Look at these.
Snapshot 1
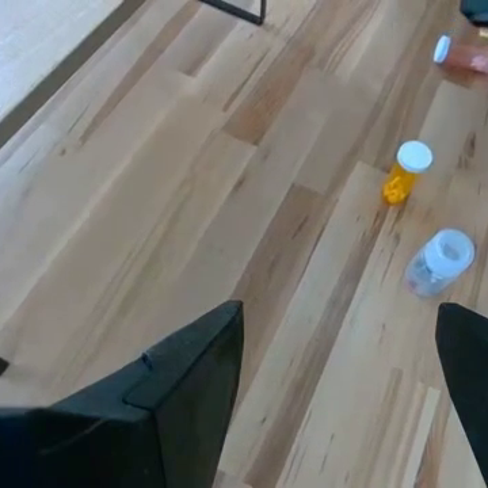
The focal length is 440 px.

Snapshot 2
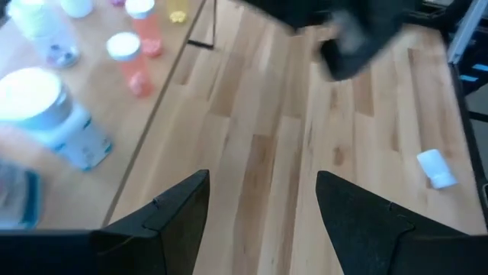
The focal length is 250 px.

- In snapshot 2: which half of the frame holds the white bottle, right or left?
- left
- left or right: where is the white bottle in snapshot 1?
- right
